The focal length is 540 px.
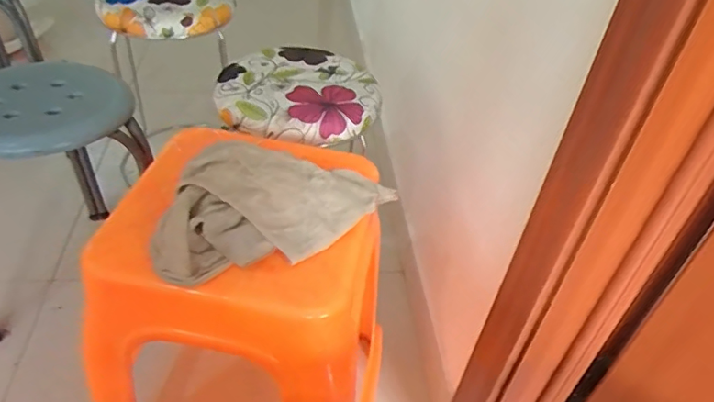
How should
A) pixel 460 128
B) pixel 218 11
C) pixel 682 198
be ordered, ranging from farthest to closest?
pixel 218 11, pixel 460 128, pixel 682 198

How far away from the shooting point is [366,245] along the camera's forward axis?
0.626 metres

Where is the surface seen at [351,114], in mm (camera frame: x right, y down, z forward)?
(-9, -132, 818)

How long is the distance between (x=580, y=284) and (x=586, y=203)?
0.362 feet

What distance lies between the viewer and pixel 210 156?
587mm

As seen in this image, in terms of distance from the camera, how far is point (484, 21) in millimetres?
762

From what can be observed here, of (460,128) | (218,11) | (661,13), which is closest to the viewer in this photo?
(661,13)

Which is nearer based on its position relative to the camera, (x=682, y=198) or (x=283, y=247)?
(x=682, y=198)

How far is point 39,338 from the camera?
0.961m

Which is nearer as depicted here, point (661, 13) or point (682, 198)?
point (661, 13)

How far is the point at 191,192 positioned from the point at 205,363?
1.489ft

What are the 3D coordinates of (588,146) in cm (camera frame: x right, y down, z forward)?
(21.0, -5.0, 48.7)

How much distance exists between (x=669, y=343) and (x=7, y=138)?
0.854 meters

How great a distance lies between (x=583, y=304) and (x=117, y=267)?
490 millimetres

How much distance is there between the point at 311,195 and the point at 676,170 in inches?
13.81

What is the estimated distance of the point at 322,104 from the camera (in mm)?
816

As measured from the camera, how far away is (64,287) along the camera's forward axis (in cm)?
102.9

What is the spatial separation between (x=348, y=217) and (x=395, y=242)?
571 millimetres

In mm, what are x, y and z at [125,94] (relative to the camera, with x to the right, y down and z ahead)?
(-360, -166, 833)

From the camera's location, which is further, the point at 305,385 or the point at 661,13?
the point at 305,385

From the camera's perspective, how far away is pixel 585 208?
0.503 m

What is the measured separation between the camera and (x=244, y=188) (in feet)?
1.852

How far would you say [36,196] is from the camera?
1.062 meters
